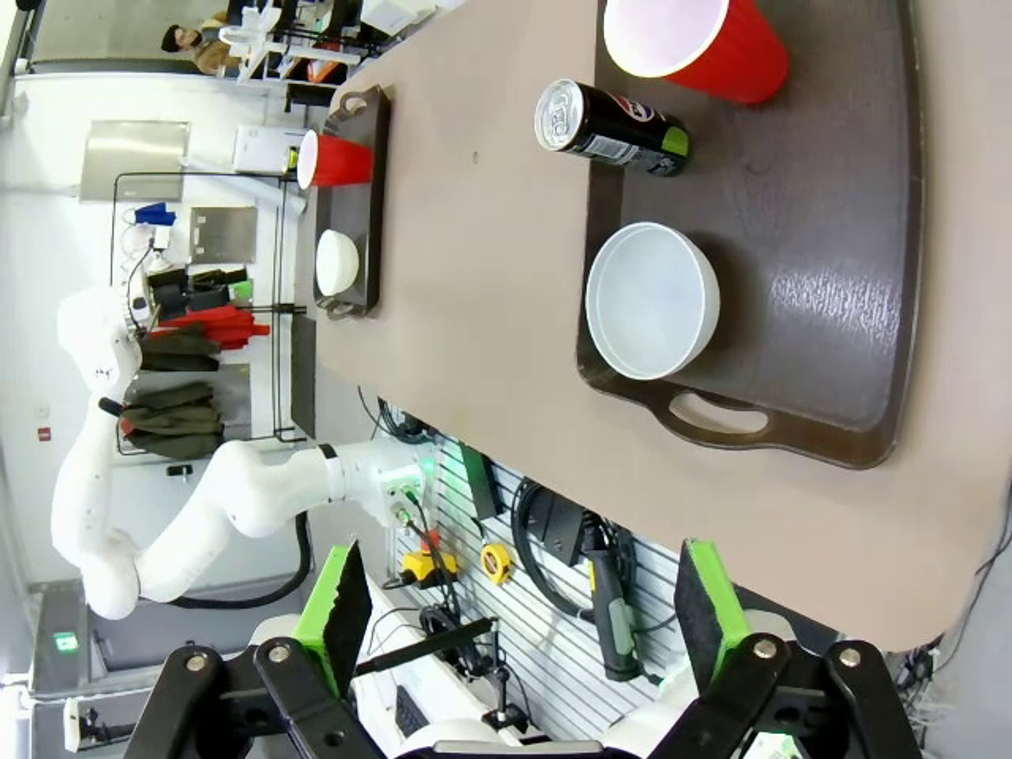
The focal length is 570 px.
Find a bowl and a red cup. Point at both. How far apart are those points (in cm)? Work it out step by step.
Bowl: pixel (652, 285), depth ≈ 44.8 cm
Red cup: pixel (332, 162), depth ≈ 81.4 cm
Offset in the image plane ≈ 47.8 cm
Depth offset = 81.4 - 44.8 = 36.6 cm
Straight-line distance = √(offset in the image plane² + depth offset²) = √(47.8² + 36.6²) = 60.2 cm
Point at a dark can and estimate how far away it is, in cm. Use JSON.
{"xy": [581, 119], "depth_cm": 35.5}
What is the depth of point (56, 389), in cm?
312.7
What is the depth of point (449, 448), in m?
1.042
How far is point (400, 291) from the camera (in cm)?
83.5
